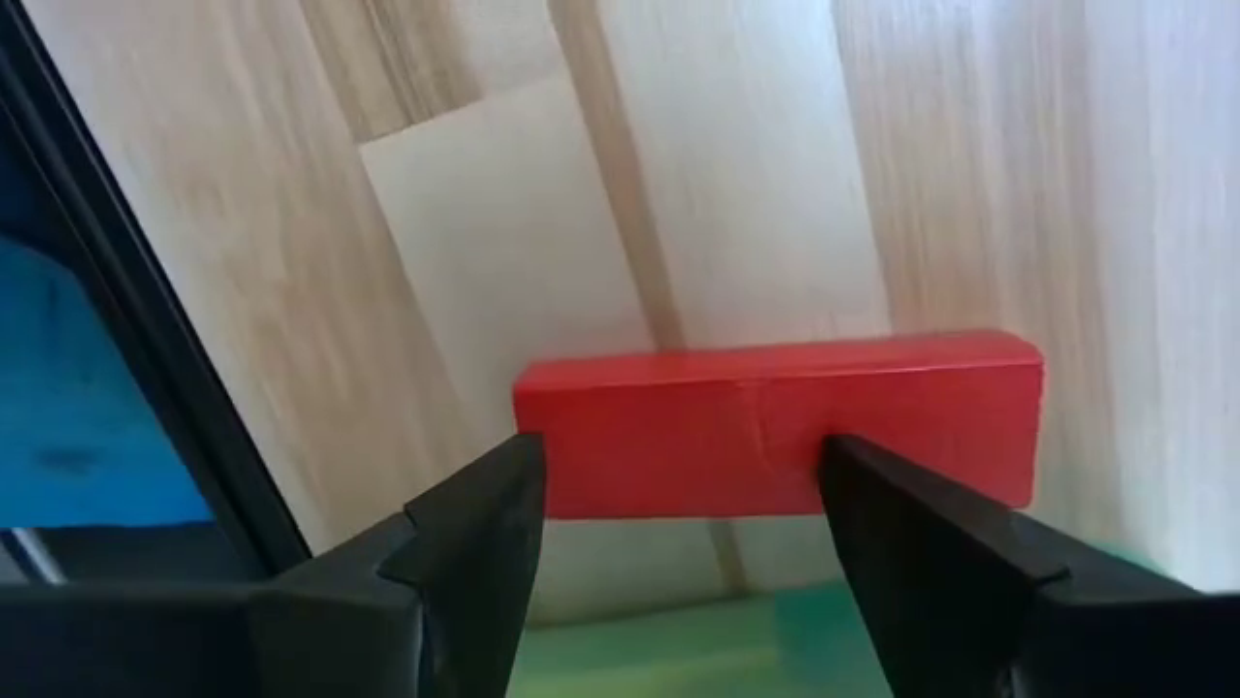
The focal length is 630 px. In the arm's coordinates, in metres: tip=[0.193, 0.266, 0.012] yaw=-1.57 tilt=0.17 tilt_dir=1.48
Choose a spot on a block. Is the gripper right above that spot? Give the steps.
Block: at (777, 427)
Going straight down, the gripper lands at: (696, 455)
Offset right in the image: about 0.014 m
Offset up in the image: about 0.007 m
Image right, in the arm's axes = (cos(yaw), sin(yaw)) = (cos(-1.57), sin(-1.57)) = (0.001, -1.000)
Image up, in the arm's axes = (-sin(yaw), cos(yaw)) = (1.000, 0.001)
Move = offset right * image right + offset up * image up = 0.014 * (0.001, -1.000) + 0.007 * (1.000, 0.001) = (0.007, -0.014) m
Target = tip + move = (0.193, 0.266) + (0.007, -0.014) = (0.200, 0.252) m
Distance to move = sqrt(0.007^2 + (-0.014)^2) = 0.016 m
Lined up (within 0.02 m)? 0.016 < 0.02, so yes
